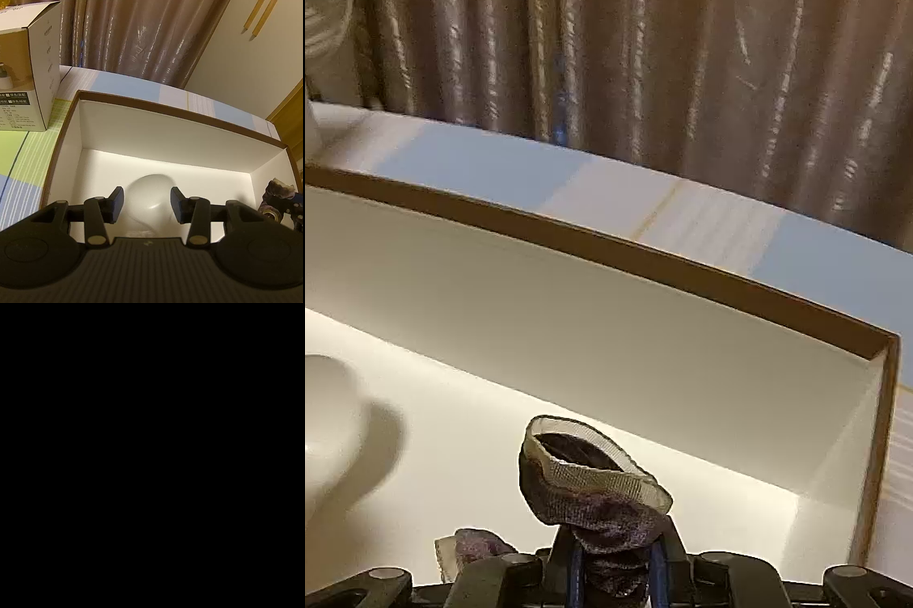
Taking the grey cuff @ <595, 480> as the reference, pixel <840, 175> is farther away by 118 cm.
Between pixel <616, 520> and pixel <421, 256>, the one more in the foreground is pixel <616, 520>.
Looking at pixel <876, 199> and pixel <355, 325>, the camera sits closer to pixel <355, 325>.
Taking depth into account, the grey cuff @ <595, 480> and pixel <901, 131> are 127 cm apart.
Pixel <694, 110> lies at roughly 137 cm from the camera.
